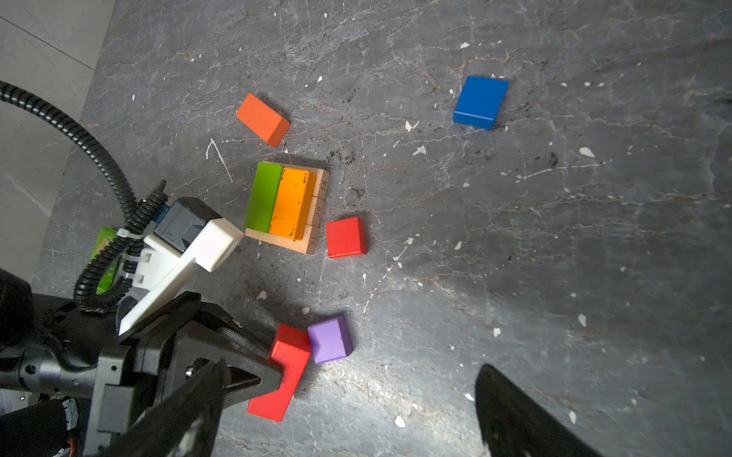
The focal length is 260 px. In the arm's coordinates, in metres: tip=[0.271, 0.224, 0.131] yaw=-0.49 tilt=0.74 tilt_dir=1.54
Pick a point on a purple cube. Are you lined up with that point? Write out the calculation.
Purple cube: pixel (329, 339)
Going straight down, the gripper lands at: (404, 324)
Error right in the image ≈ -0.058 m
Error up in the image ≈ -0.012 m
Image right, in the arm's axes = (cos(yaw), sin(yaw)) = (cos(-0.49), sin(-0.49)) = (0.882, -0.471)
Image up, in the arm's axes = (-sin(yaw), cos(yaw)) = (0.471, 0.882)
Move = error right × image right + error up × image up = -0.058 × (0.882, -0.471) + (-0.012) × (0.471, 0.882) = (-0.057, 0.017) m
New position = tip + move = (0.271, 0.224) + (-0.057, 0.017) = (0.214, 0.241) m
Distance to move = √((-0.057)² + 0.017²) = 0.059 m
Lined up (within 0.02 m)? 0.059 ≥ 0.02, so no
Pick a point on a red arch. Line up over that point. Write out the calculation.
Red arch: pixel (287, 368)
Going straight down, the gripper lands at: (404, 324)
Error right in the image ≈ -0.090 m
Error up in the image ≈ -0.032 m
Image right, in the arm's axes = (cos(yaw), sin(yaw)) = (cos(-0.49), sin(-0.49)) = (0.882, -0.471)
Image up, in the arm's axes = (-sin(yaw), cos(yaw)) = (0.471, 0.882)
Move = error right × image right + error up × image up = -0.090 × (0.882, -0.471) + (-0.032) × (0.471, 0.882) = (-0.094, 0.014) m
New position = tip + move = (0.271, 0.224) + (-0.094, 0.014) = (0.177, 0.238) m
Distance to move = √((-0.094)² + 0.014²) = 0.095 m
Lined up before the move (within 0.02 m)? 0.095 ≥ 0.02, so no
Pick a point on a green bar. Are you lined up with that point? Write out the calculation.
Green bar: pixel (263, 195)
Going straight down, the gripper lands at: (404, 324)
Error right in the image ≈ -0.119 m
Error up in the image ≈ 0.106 m
Image right, in the arm's axes = (cos(yaw), sin(yaw)) = (cos(-0.49), sin(-0.49)) = (0.882, -0.471)
Image up, in the arm's axes = (-sin(yaw), cos(yaw)) = (0.471, 0.882)
Move = error right × image right + error up × image up = -0.119 × (0.882, -0.471) + 0.106 × (0.471, 0.882) = (-0.055, 0.150) m
New position = tip + move = (0.271, 0.224) + (-0.055, 0.150) = (0.216, 0.374) m
Distance to move = √((-0.055)² + 0.150²) = 0.160 m
Lined up (within 0.02 m)? 0.160 ≥ 0.02, so no
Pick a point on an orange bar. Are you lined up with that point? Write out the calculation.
Orange bar: pixel (291, 208)
Going straight down, the gripper lands at: (404, 324)
Error right in the image ≈ -0.089 m
Error up in the image ≈ 0.092 m
Image right, in the arm's axes = (cos(yaw), sin(yaw)) = (cos(-0.49), sin(-0.49)) = (0.882, -0.471)
Image up, in the arm's axes = (-sin(yaw), cos(yaw)) = (0.471, 0.882)
Move = error right × image right + error up × image up = -0.089 × (0.882, -0.471) + 0.092 × (0.471, 0.882) = (-0.035, 0.123) m
New position = tip + move = (0.271, 0.224) + (-0.035, 0.123) = (0.236, 0.347) m
Distance to move = √((-0.035)² + 0.123²) = 0.128 m
Lined up (within 0.02 m)? 0.128 ≥ 0.02, so no
